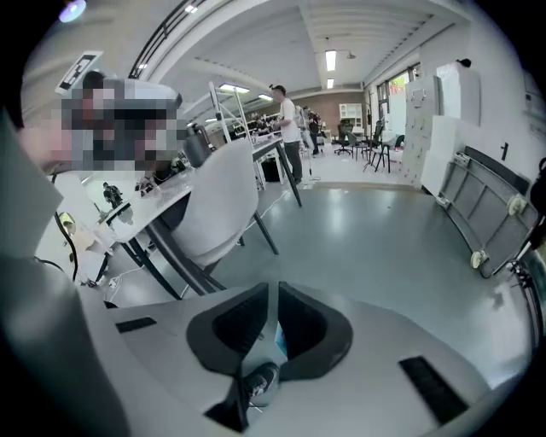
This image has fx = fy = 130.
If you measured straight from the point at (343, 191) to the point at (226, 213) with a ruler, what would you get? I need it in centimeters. Straight line: 146.5 centimeters.
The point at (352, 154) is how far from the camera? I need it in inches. It's 130.9 inches away.
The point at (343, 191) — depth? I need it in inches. The depth is 55.7 inches.
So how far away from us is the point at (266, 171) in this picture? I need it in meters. Roughly 2.694 meters.
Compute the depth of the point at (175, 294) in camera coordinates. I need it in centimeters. Roughly 69.9 centimeters from the viewpoint.
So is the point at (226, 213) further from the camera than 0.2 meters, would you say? Yes
